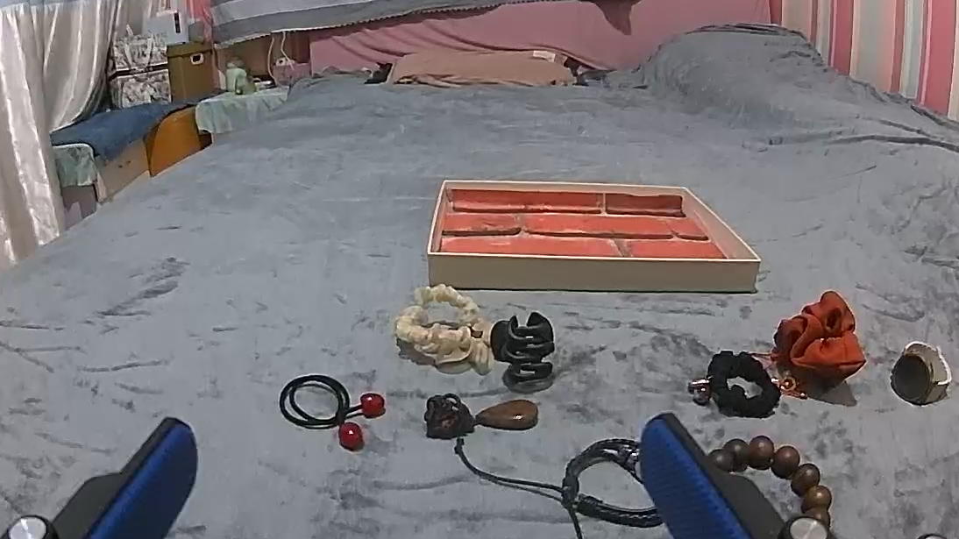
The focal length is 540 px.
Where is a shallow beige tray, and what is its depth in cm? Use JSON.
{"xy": [469, 272], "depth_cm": 49.3}
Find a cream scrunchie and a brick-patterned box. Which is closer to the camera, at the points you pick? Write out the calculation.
Cream scrunchie: at (440, 343), depth ≈ 39.0 cm
Brick-patterned box: at (499, 236), depth ≈ 61.2 cm
Depths: 39.0 < 61.2
Closer to the camera: cream scrunchie
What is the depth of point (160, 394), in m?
0.361
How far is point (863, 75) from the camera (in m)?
1.278
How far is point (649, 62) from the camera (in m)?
1.781
